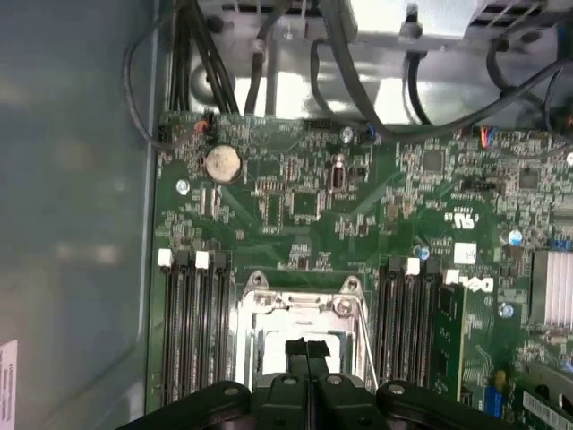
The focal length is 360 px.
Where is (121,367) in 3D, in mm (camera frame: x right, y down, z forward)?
(-86, 77, 182)

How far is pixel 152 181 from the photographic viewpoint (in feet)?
0.687

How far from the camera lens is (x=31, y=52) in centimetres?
10.9

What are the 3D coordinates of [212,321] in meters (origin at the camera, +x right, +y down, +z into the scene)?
(-0.044, 0.060, 0.210)

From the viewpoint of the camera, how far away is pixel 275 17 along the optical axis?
0.211m

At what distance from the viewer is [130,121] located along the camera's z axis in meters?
0.179

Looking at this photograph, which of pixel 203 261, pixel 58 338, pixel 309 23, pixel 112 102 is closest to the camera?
pixel 58 338

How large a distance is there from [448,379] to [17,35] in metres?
0.233

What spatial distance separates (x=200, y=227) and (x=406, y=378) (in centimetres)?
15.2

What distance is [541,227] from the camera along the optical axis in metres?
0.212

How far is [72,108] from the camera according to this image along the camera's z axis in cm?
13.1

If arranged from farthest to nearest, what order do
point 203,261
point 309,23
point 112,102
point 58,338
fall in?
1. point 309,23
2. point 203,261
3. point 112,102
4. point 58,338

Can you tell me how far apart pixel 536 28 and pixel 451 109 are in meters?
0.067

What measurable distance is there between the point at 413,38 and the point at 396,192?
3.82 inches

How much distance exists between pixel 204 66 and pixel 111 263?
131 mm

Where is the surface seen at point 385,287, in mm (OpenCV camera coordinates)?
(59, 40, 209)

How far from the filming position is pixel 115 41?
15.9cm

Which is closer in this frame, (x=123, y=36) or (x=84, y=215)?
(x=84, y=215)

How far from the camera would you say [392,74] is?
22.4cm

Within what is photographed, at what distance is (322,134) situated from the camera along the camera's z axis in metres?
0.211

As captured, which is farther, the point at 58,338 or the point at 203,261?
the point at 203,261

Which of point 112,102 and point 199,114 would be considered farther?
point 199,114

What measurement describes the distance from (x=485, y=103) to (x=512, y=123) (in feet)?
0.070
